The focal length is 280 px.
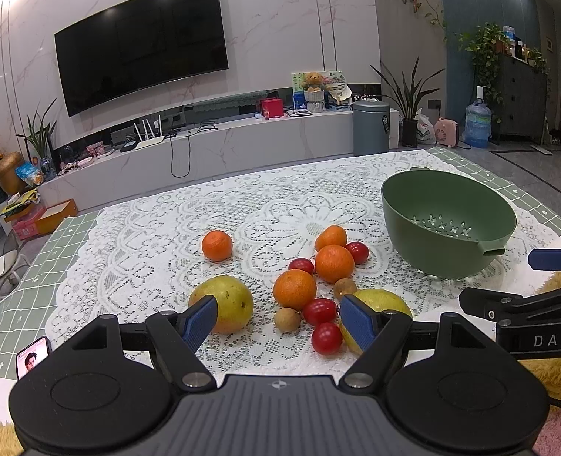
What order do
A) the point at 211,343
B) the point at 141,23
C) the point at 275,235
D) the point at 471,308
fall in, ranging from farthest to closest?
the point at 141,23 → the point at 275,235 → the point at 211,343 → the point at 471,308

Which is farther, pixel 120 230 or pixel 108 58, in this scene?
pixel 108 58

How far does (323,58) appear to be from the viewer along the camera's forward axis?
1754 millimetres

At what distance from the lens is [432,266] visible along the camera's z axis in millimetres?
284

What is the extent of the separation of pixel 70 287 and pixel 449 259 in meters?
0.545

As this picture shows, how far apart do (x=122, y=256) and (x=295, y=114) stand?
1628mm

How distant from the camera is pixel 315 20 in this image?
1.583 meters

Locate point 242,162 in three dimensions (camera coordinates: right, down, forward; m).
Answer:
(-0.248, -0.436, 1.787)

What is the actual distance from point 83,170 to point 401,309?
202.4 cm

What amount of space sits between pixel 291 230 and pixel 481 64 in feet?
9.317

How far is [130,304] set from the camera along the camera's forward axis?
324 mm

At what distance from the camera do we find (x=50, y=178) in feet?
5.063

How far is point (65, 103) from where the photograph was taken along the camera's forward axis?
138.4 cm

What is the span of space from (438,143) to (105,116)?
2678 millimetres

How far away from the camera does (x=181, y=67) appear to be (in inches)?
59.71

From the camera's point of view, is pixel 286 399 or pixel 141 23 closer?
pixel 286 399

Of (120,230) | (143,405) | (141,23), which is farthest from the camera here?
(141,23)

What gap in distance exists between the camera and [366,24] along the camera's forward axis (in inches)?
64.66

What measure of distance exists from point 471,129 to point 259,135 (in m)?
1.920

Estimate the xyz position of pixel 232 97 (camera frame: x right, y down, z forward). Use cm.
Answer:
(-34.1, -94.5, 181.8)

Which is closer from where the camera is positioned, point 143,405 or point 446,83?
point 143,405

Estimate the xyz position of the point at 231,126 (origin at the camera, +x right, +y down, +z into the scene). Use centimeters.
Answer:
(-31.6, -66.3, 170.1)

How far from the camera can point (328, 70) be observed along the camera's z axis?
1.812m
